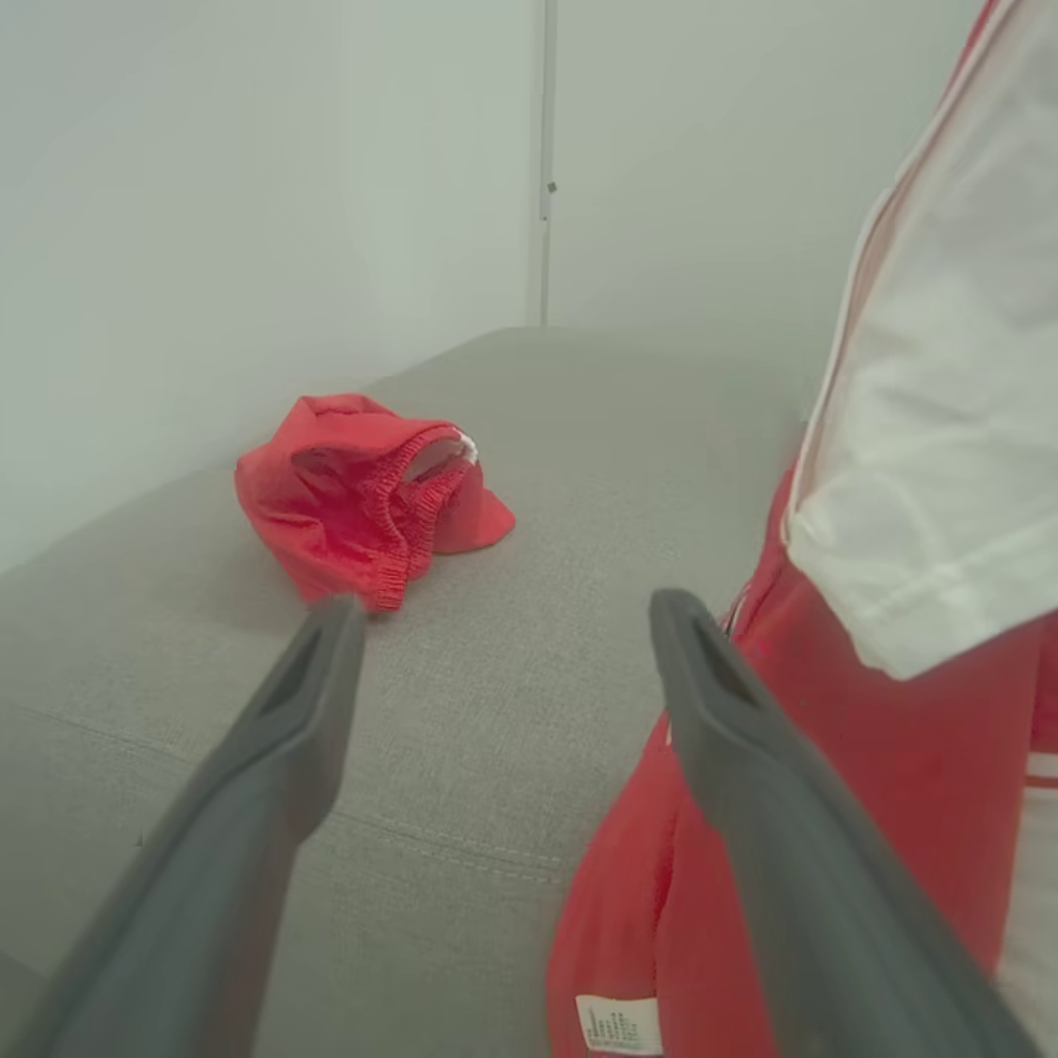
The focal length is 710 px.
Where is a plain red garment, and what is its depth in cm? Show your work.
Position in the image: (365, 497)
Endpoints: (273, 554), (459, 429)
Apparent span = sqrt((459 - 273)^2 + (554 - 429)^2) = 224 px
Actual span: about 12.7 cm
Distance from the camera = focal length * actual span / apparent span = 710 * 12.7 / 224 = 40.3 cm
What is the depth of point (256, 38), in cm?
75.8
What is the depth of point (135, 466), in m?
0.761
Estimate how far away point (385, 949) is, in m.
0.322
